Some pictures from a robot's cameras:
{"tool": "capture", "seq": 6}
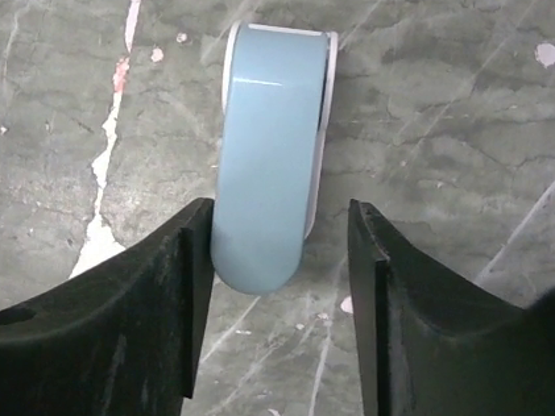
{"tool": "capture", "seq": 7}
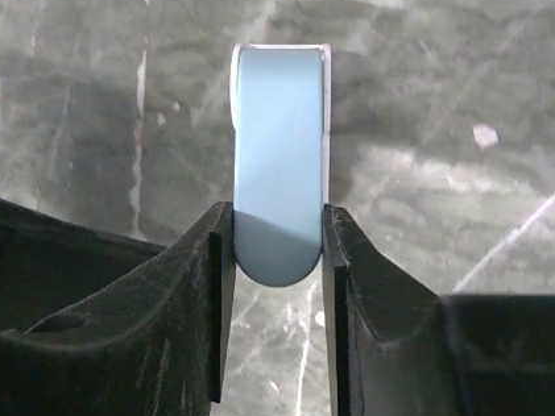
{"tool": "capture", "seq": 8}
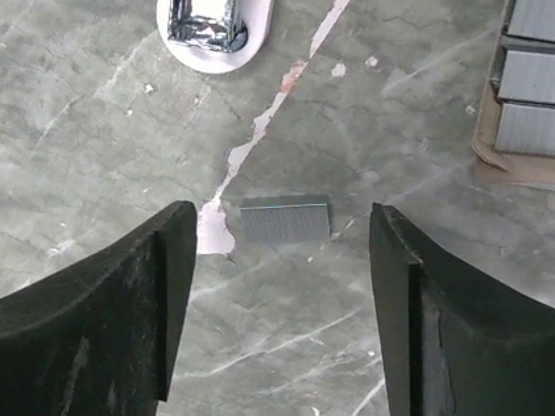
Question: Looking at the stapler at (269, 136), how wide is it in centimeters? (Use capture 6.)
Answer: 2.4 centimeters

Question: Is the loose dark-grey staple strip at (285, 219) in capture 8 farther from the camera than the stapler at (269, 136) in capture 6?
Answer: Yep

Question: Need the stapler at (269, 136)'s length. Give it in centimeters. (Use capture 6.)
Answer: 6.5 centimeters

